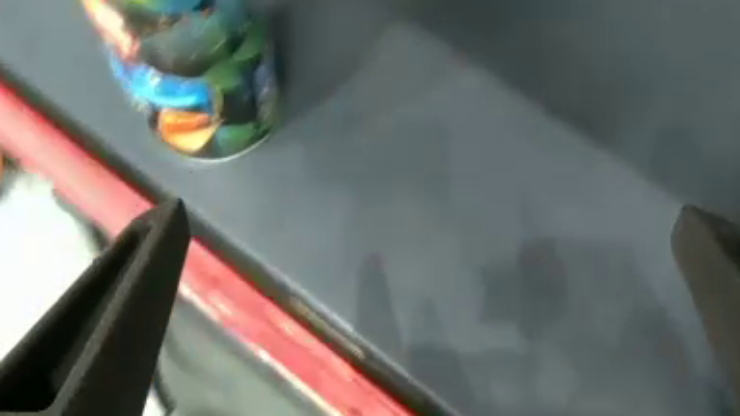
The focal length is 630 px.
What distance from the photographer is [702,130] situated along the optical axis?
314mm

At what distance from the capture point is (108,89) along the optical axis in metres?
0.312

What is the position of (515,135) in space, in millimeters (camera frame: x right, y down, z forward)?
(72, -36, 312)

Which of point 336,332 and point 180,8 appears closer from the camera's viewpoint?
point 180,8

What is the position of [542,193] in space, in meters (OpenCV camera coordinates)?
(0.083, -0.007, 0.301)

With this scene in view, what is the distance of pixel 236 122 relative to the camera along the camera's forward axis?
279 millimetres

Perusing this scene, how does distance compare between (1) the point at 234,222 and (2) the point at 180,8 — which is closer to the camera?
(2) the point at 180,8

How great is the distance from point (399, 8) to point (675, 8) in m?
0.148

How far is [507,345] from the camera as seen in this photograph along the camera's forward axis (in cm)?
27.6

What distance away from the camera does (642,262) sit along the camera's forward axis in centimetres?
28.9

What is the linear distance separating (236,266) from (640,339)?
0.185 metres

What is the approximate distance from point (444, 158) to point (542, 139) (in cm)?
5.0

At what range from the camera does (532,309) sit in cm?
28.1

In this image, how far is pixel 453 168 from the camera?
0.305 m

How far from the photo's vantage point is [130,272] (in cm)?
9.9

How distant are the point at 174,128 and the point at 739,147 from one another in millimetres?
270

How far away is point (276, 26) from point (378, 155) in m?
0.088

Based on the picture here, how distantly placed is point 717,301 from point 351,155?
0.218 metres

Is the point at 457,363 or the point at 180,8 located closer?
the point at 180,8

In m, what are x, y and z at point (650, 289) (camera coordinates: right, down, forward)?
(0.130, 0.038, 0.285)

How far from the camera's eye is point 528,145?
1.017ft
